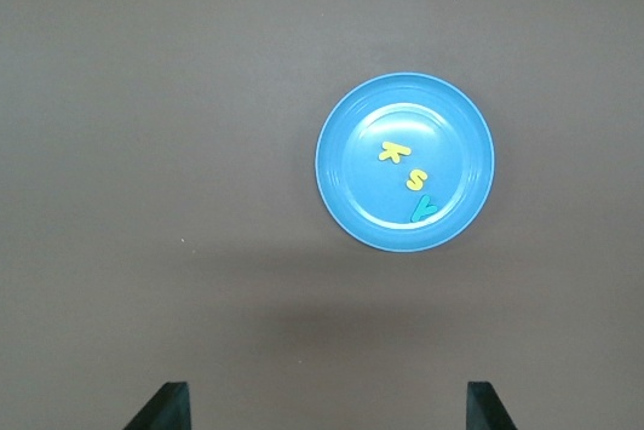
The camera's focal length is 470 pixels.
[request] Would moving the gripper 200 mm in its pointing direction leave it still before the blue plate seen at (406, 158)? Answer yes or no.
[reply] Yes.
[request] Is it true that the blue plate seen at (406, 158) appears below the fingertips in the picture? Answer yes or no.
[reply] No.
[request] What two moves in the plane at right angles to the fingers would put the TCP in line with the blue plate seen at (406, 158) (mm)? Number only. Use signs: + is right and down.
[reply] 63, -94
